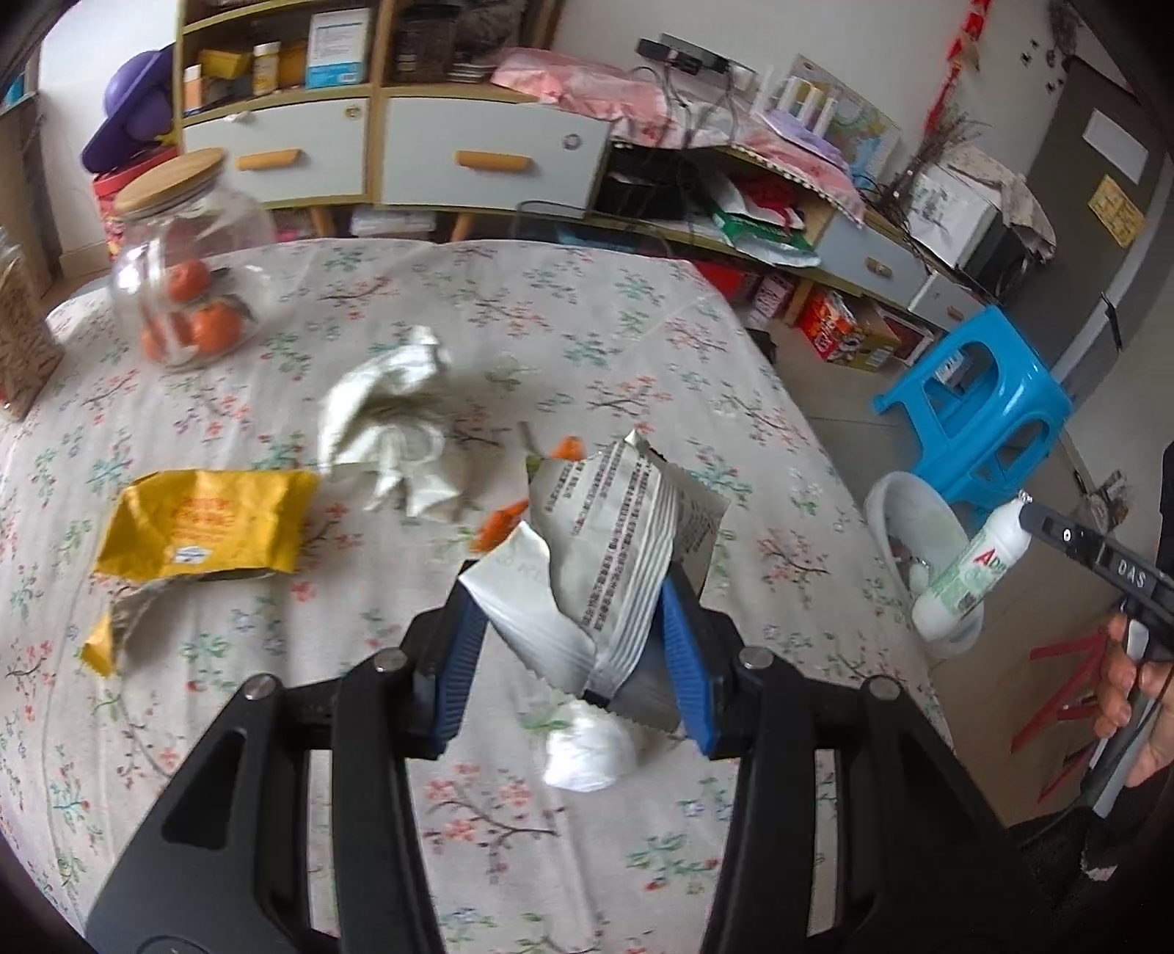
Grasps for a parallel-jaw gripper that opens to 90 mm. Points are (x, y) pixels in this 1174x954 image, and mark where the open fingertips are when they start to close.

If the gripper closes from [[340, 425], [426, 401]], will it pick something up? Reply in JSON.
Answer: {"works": false, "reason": "too_narrow"}

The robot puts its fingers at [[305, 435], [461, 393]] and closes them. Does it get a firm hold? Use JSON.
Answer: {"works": true}

